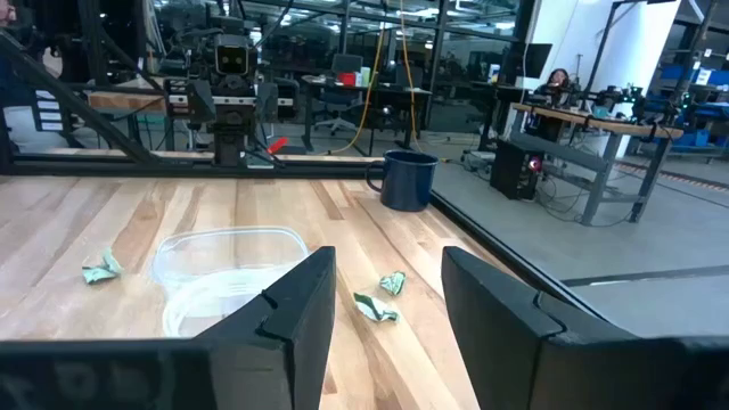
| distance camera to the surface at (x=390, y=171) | 0.64m |
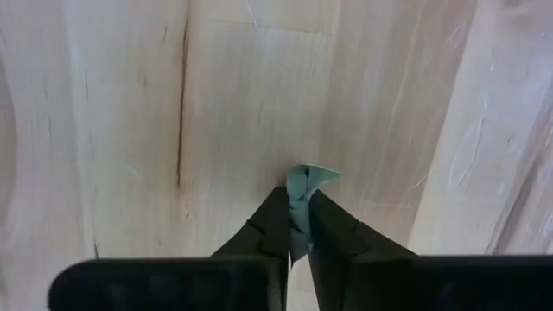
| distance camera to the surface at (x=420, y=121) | 0.10m |
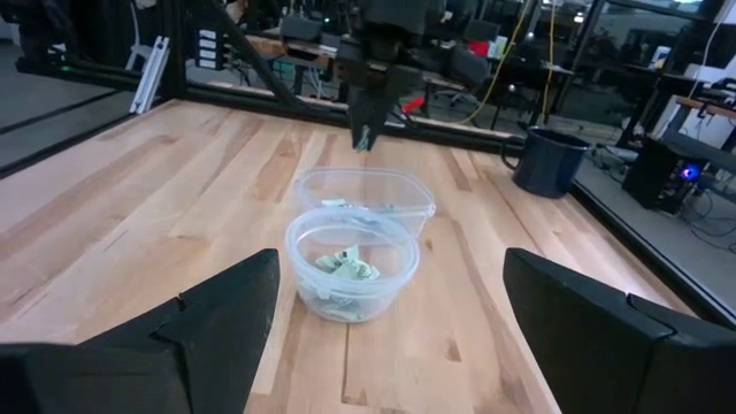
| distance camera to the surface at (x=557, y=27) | 3.58m |
